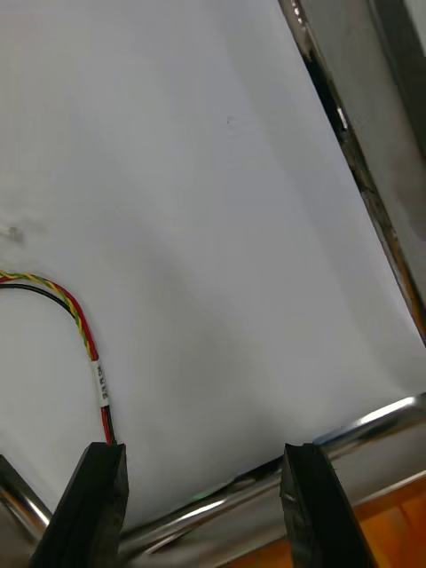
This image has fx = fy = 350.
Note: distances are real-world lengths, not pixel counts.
the point at column 232, row 469 distance from the point at column 310, row 52: 0.195 m
the point at column 137, row 437 distance from the point at column 215, row 185: 0.128 m
the point at column 157, row 19 distance from the point at column 410, row 353: 0.181 m
depth reading for the point at column 215, row 185: 0.144 m
the point at column 137, row 437 z distance from camera: 0.176 m
camera range to the point at column 410, row 353: 0.169 m
